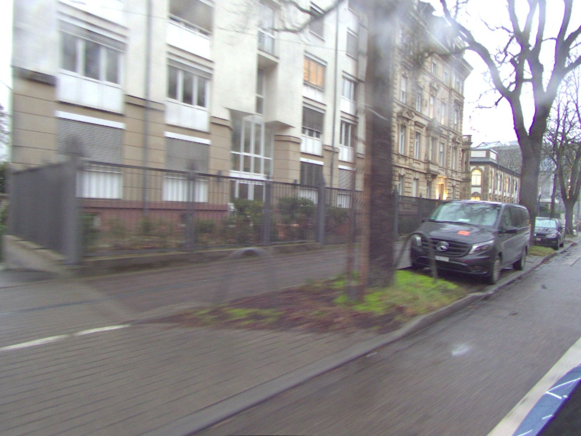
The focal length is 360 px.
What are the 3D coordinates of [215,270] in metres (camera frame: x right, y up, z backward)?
(-1.53, -1.03, -7.23)

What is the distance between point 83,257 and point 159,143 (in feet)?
24.0

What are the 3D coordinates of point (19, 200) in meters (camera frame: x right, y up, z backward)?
(-7.25, 0.44, -9.21)

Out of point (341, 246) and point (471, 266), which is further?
point (341, 246)

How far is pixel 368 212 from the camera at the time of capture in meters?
5.28

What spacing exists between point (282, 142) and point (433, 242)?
12.9 meters

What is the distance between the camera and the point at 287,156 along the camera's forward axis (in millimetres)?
19158

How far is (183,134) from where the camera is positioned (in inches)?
564

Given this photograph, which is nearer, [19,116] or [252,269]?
[252,269]

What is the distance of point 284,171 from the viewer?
19159 mm

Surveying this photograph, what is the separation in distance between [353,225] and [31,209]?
7.78 metres

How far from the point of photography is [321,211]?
38.4 ft

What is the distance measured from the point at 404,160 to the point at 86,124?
2368 centimetres

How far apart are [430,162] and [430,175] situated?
113 centimetres

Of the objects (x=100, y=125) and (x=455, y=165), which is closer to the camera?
(x=100, y=125)

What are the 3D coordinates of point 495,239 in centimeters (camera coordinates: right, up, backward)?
(445, -45, -818)

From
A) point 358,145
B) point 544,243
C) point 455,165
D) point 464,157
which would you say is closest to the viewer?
point 358,145

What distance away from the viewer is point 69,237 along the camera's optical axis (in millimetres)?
6106

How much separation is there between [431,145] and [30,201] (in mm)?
31574

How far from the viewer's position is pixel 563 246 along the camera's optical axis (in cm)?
1804

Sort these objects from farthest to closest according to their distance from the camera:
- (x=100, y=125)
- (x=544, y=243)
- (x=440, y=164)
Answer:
(x=440, y=164) → (x=544, y=243) → (x=100, y=125)

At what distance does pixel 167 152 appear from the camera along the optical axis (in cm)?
1389

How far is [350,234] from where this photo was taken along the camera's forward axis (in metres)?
5.42
